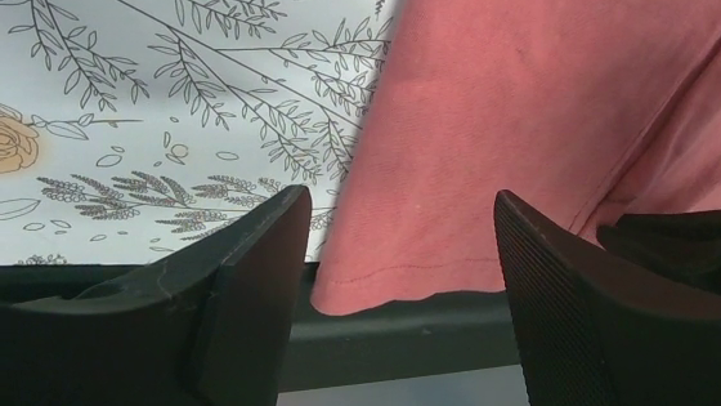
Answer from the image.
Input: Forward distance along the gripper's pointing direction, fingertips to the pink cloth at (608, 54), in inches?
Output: The pink cloth at (608, 54) is 3 inches ahead.
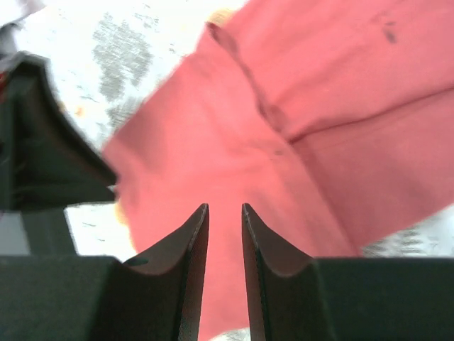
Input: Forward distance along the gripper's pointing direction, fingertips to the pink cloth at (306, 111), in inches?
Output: The pink cloth at (306, 111) is 4 inches ahead.
